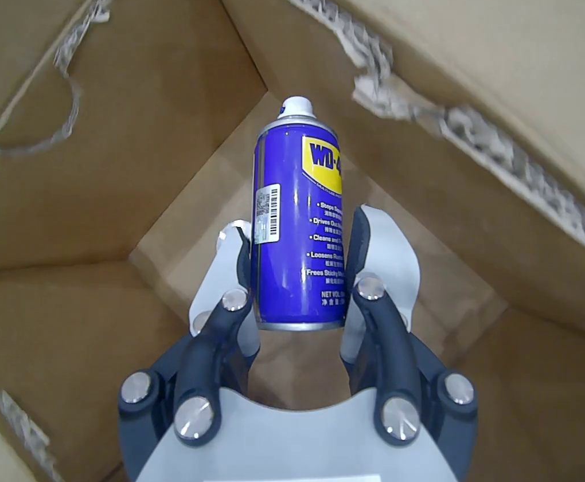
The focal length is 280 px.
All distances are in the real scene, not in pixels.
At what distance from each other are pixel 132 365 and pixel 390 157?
22.1 centimetres

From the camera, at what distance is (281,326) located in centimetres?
10.1

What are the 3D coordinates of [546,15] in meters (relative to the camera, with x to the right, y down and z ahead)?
(0.078, -0.068, 0.067)

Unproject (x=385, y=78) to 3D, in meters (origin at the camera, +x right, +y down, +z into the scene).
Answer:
(0.034, -0.059, 0.093)

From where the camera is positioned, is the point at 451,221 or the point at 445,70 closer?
the point at 445,70

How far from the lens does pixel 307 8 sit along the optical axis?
95 millimetres

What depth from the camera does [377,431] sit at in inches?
2.27

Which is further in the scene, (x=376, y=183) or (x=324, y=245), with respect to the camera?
(x=376, y=183)

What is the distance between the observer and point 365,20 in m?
0.086

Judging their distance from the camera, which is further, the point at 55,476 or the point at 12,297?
the point at 12,297

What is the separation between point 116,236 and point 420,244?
0.864 feet

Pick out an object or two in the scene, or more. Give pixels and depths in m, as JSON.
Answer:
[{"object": "cardboard box", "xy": [468, 28], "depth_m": 0.075}, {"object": "blue spray can", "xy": [290, 172], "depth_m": 0.107}]

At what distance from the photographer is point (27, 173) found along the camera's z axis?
0.495 ft

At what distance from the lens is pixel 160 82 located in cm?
16.6

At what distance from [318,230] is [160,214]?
22.1 centimetres

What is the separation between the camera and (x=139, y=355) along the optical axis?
0.217 metres

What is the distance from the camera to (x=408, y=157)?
0.139 meters

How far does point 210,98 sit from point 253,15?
0.085 metres
